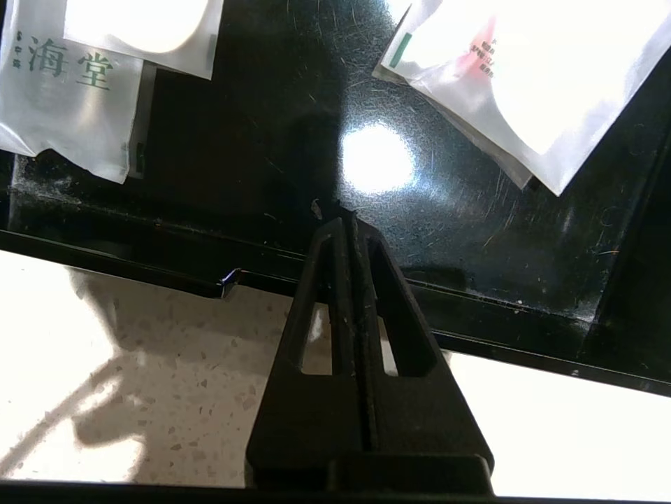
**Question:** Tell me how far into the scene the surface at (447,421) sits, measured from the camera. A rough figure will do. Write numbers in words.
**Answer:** Seven centimetres.

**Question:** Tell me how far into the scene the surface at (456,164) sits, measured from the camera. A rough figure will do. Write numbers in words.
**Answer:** Fourteen centimetres.

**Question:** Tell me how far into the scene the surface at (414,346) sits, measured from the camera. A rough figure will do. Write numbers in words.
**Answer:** Nine centimetres.

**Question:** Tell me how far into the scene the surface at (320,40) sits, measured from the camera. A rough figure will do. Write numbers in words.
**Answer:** Thirteen centimetres.

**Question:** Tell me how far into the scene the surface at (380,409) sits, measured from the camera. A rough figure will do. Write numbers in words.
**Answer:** Eight centimetres.

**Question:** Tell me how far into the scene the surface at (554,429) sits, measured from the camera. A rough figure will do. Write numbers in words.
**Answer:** Seventeen centimetres.

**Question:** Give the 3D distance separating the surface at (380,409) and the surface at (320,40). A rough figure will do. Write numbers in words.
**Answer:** Eleven centimetres.

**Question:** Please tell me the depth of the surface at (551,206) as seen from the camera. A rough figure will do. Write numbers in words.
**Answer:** Fifteen centimetres.

